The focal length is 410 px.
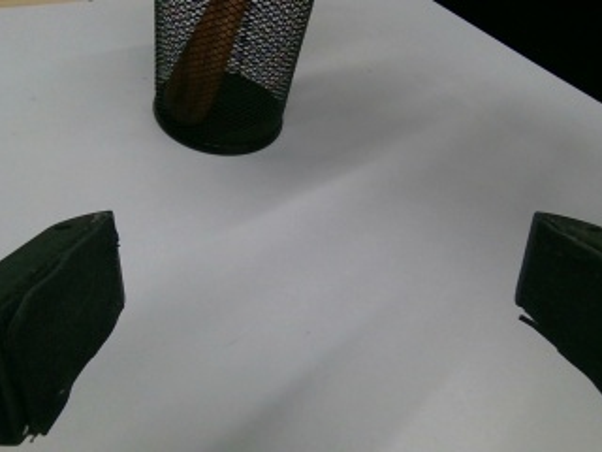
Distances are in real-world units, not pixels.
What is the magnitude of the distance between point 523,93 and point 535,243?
384 millimetres

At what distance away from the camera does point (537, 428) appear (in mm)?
182

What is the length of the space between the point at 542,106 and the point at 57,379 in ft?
1.476

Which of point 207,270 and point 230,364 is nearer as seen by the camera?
point 230,364

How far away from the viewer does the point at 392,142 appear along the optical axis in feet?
0.967

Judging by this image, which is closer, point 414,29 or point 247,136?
point 247,136

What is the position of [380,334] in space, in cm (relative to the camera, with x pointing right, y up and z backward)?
(3.7, -5.1, -19.3)

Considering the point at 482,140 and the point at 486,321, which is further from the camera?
the point at 482,140

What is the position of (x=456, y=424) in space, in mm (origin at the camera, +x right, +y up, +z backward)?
(66, -84, -174)

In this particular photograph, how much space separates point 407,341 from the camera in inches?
7.63

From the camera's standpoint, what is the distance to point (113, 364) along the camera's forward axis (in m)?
0.155

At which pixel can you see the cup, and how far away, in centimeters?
(224, 78), 21.1 centimeters

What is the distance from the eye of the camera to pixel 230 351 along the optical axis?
17.0 centimetres

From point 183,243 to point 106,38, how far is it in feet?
0.633

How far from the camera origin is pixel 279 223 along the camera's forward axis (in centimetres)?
22.1

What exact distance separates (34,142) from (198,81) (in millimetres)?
94

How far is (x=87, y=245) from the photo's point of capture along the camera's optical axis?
7.7cm

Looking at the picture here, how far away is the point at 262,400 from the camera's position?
0.161 m
